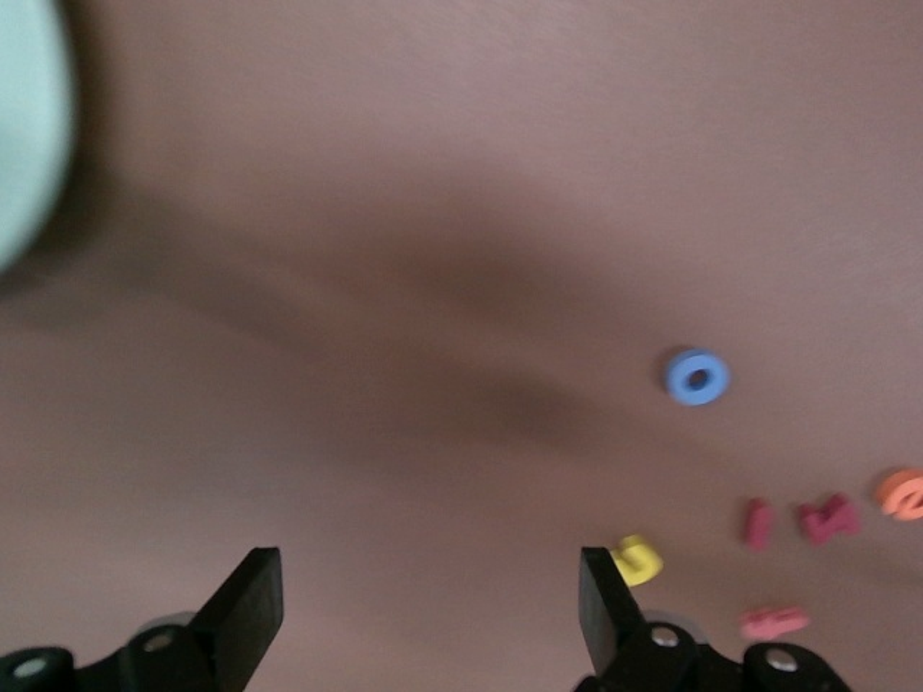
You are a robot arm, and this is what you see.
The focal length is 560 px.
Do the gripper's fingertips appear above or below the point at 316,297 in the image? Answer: Below
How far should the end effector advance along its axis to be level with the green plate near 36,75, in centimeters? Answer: Approximately 3.8cm
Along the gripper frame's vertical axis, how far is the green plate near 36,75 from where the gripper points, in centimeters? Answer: 15.4cm up
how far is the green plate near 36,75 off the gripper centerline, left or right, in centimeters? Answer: 13.6cm left
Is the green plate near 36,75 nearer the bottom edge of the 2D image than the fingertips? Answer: No
